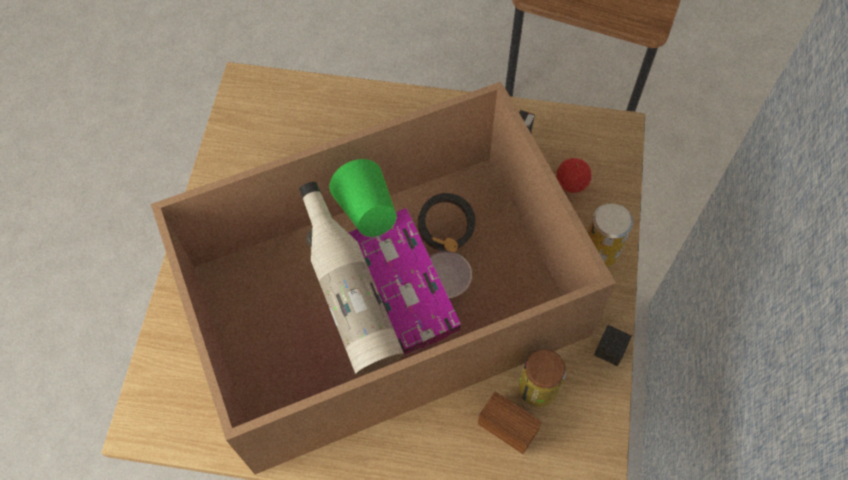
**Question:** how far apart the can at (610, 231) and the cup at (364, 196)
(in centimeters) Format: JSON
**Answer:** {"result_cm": 41}

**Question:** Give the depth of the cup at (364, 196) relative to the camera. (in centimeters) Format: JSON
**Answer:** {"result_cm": 135}

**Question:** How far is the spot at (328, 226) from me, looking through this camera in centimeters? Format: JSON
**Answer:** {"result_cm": 132}

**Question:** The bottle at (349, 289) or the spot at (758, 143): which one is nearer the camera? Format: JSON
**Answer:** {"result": "bottle at (349, 289)"}

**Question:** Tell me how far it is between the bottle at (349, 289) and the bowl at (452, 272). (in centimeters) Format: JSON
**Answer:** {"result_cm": 30}

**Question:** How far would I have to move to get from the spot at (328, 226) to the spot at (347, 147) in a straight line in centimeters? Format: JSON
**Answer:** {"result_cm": 17}

